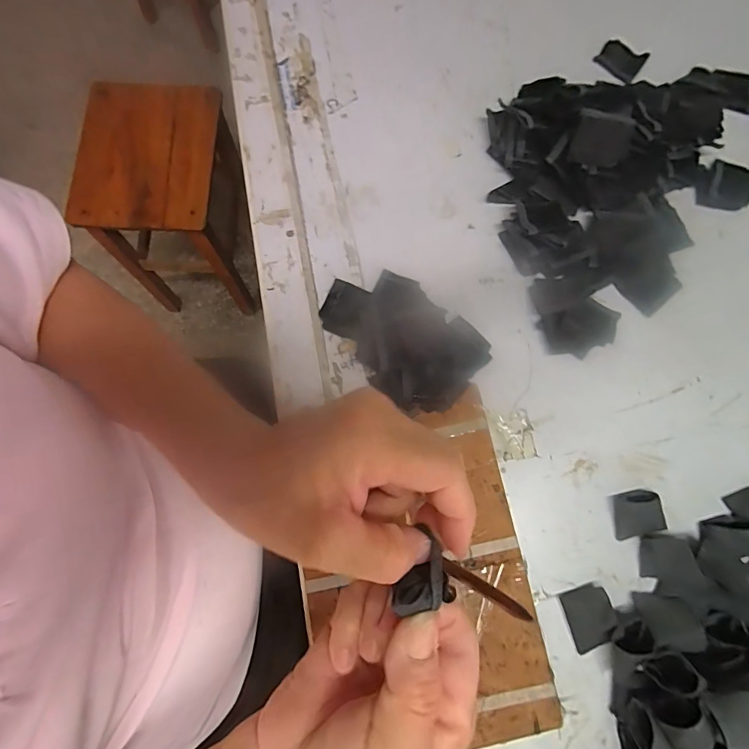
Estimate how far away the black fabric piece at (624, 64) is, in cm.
50.3
